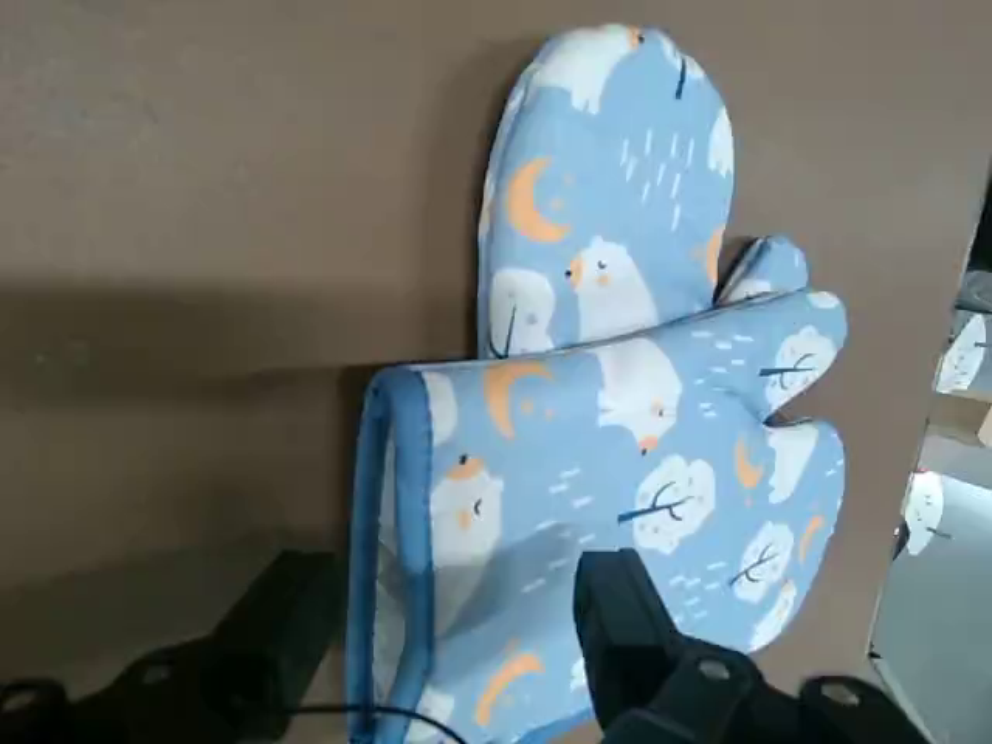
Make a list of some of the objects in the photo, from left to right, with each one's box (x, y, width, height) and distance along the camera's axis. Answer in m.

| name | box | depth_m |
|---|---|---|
| blue oven mitt | [347, 290, 499, 452] | 0.160 |
| blue oven mitt | [477, 25, 331, 333] | 0.188 |

